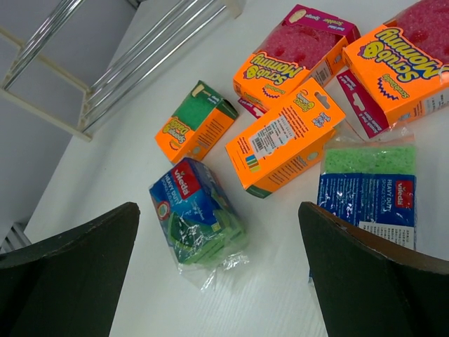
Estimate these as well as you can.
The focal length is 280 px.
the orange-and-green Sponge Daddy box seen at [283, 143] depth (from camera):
30 centimetres
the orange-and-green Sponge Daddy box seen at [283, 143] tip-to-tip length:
13 centimetres
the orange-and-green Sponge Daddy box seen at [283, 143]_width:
8 centimetres
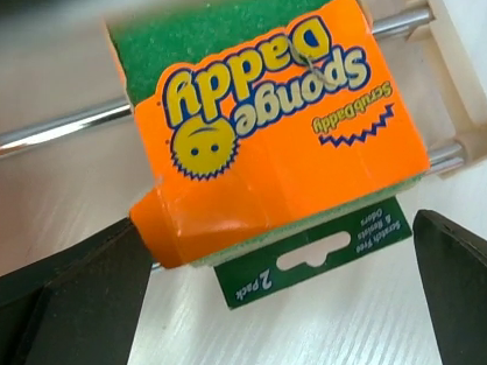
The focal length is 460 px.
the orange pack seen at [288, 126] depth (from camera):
12 centimetres
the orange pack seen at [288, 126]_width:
7 centimetres
